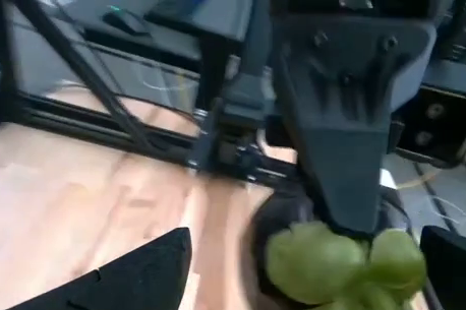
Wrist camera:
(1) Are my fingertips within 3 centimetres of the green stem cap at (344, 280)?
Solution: yep
